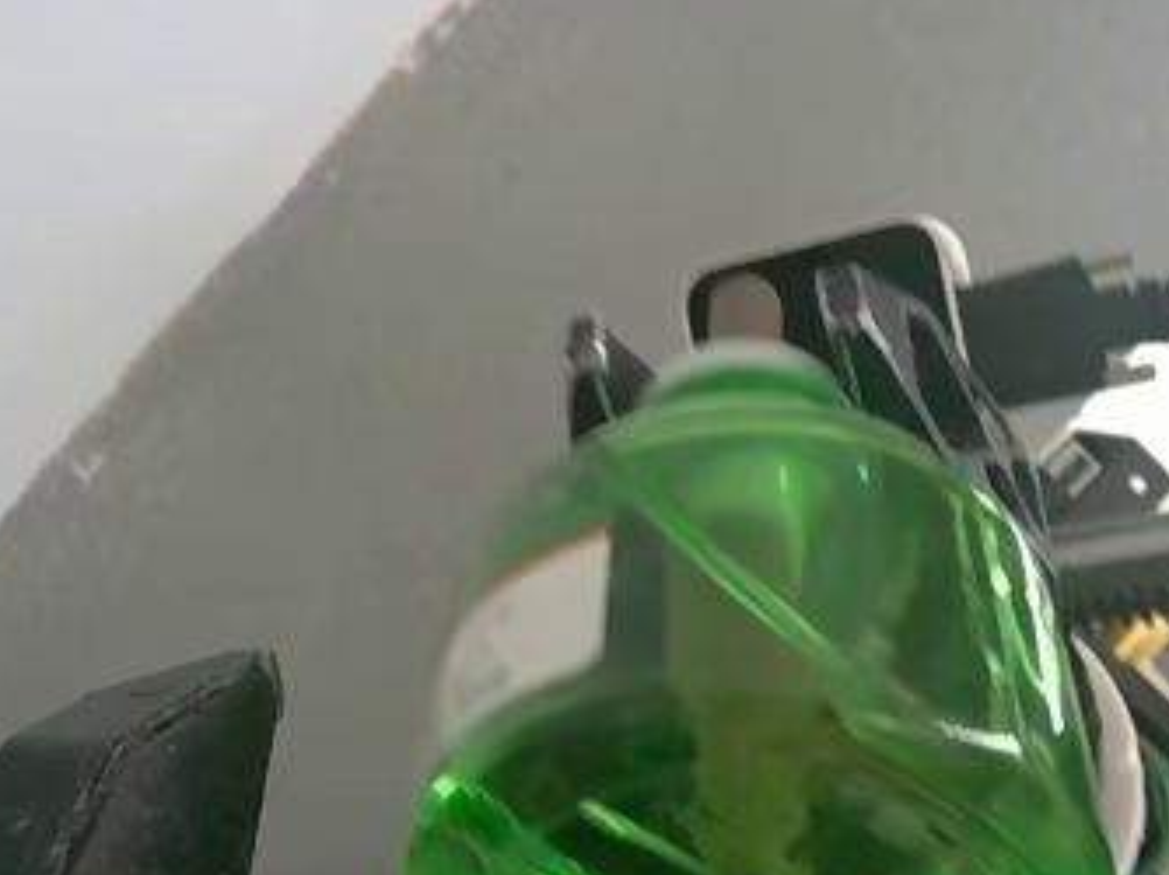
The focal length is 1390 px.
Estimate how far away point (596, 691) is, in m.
0.10
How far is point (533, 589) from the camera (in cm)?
11.2
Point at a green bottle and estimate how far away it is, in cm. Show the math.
Position in the image: (754, 848)
Opposite edges: (442, 668), (1089, 788)
Apparent size = sqrt((1089 - 442)**2 + (788 - 668)**2) = 658 px
Actual size ~ 5.2 cm
Distance = focal length * actual size / apparent size = 1390 * 5.2 / 658 = 11.0 cm
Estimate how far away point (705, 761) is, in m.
0.10
